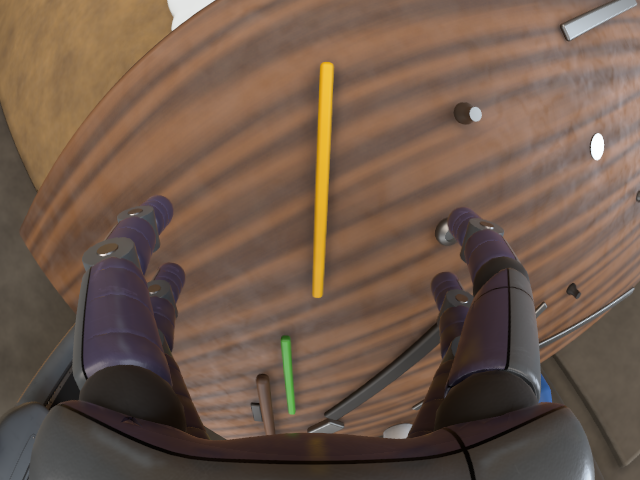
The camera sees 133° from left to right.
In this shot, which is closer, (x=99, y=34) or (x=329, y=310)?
(x=329, y=310)

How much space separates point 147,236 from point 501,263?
137mm

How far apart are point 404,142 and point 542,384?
0.551 meters

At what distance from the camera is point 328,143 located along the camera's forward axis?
0.877 ft

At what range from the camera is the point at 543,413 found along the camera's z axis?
0.086 ft

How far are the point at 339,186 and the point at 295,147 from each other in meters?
0.065

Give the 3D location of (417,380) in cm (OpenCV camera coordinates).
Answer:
(19.0, 27.4, 46.5)

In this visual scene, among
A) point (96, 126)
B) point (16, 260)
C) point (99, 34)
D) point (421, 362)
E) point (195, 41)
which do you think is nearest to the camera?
point (195, 41)

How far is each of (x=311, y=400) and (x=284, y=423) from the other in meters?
0.131

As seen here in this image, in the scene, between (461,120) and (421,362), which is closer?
(461,120)

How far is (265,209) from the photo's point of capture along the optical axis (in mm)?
310

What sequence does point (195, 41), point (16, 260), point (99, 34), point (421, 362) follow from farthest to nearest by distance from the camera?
1. point (16, 260)
2. point (99, 34)
3. point (421, 362)
4. point (195, 41)

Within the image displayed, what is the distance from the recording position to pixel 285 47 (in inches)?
9.13

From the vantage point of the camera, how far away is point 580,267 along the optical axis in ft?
1.193

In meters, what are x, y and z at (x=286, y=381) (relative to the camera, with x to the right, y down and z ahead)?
(-0.058, 0.245, 0.431)

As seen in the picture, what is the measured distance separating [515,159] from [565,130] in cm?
11.3

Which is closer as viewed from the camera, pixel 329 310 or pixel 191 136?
pixel 191 136

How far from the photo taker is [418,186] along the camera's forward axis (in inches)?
11.82

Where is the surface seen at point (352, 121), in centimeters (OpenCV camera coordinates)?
(3.4, -12.4, 26.9)

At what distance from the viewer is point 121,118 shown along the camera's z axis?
252 millimetres

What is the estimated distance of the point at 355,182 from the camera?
298 mm

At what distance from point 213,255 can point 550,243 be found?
0.513 metres

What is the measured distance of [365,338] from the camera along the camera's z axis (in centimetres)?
40.4
